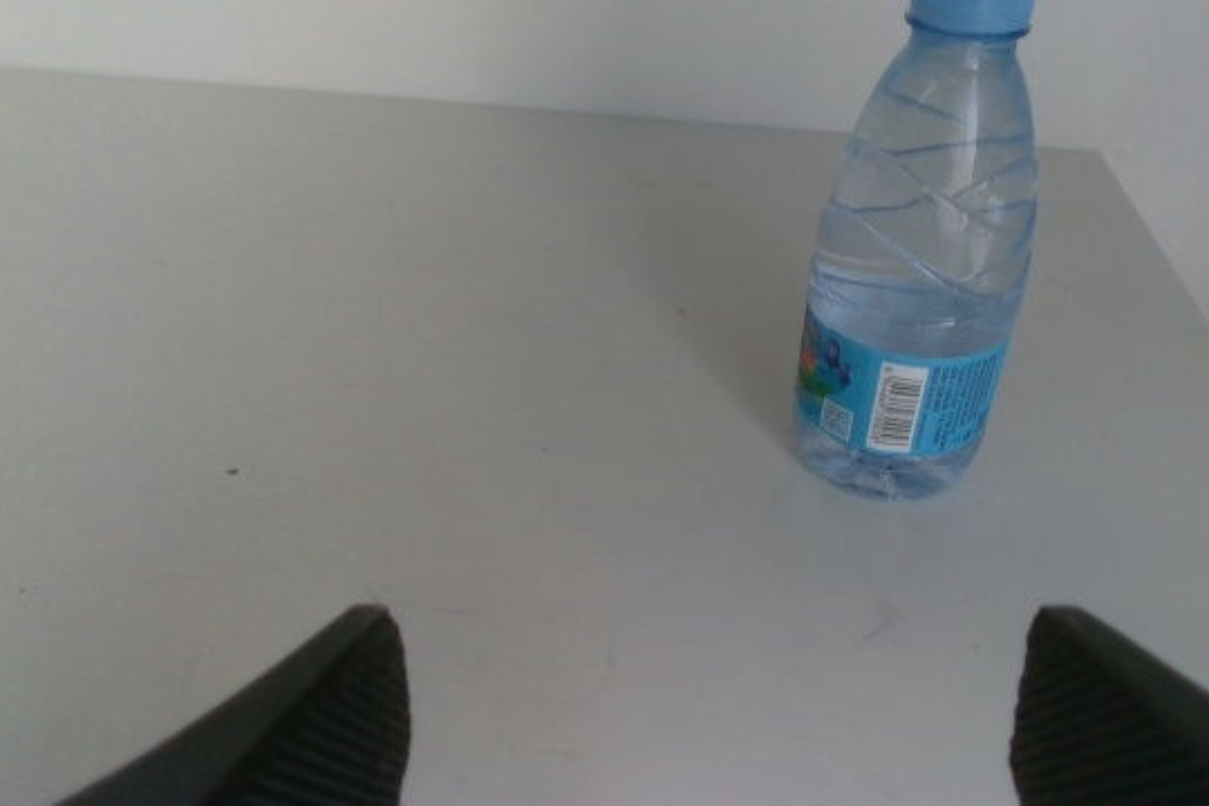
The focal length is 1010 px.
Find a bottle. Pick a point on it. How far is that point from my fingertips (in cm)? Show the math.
Where the fingertips would meet: at (712, 681), depth ~ 11.9 cm
Bottle: at (925, 220), depth ~ 27.7 cm
Ahead = object depth - fingertip depth = 27.7 - 11.9 = 15.8 cm
Right of the fingertips ~ 6.8 cm
Down from the fingertips ~ -8.4 cm
Straight-line distance = sqrt(ahead**2 + right**2 + down**2) = sqrt(15.8**2 + 6.8**2 + (-8.4)**2) = 19.1 cm
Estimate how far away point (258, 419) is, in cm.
36.5
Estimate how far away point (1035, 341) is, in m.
0.429
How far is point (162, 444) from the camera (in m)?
0.352
